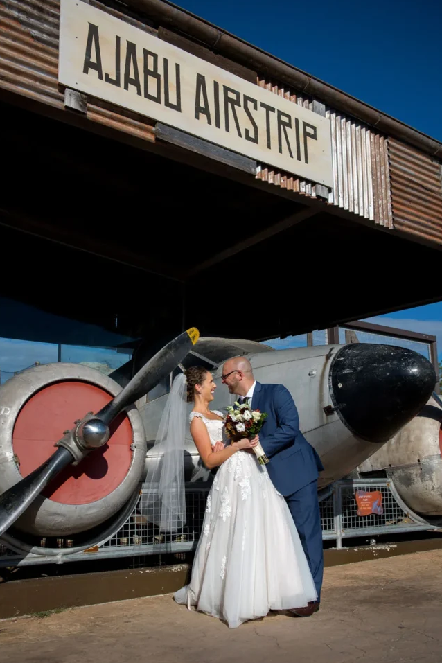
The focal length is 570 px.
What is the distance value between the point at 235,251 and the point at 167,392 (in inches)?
108

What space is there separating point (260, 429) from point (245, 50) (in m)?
4.35

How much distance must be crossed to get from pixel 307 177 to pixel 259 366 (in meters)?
2.33

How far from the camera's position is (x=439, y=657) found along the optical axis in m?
3.31

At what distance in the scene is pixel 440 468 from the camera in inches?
300

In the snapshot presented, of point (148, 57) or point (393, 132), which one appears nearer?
point (148, 57)

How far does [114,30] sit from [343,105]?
3229 millimetres

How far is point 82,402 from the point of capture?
5186mm

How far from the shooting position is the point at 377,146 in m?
7.92

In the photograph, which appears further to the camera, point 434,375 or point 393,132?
point 393,132

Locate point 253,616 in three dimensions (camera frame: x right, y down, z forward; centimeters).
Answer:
(24, 209, 420)

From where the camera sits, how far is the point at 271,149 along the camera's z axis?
21.4 feet

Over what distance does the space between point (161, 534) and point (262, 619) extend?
1757 millimetres

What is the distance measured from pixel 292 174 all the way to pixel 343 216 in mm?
1087

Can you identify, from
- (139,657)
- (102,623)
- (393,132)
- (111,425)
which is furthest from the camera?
(393,132)

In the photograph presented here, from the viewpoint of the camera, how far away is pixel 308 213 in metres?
7.54

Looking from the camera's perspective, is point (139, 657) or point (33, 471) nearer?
point (139, 657)

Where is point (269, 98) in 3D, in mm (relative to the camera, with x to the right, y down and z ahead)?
(558, -2708, 6634)

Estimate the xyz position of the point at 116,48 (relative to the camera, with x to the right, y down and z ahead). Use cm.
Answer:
(-100, -271, 547)

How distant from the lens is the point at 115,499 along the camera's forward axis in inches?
197

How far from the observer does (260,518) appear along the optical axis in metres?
4.47

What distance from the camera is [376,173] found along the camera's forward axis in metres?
7.75

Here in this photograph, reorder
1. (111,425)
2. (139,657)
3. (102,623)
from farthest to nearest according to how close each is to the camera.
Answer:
(111,425) → (102,623) → (139,657)
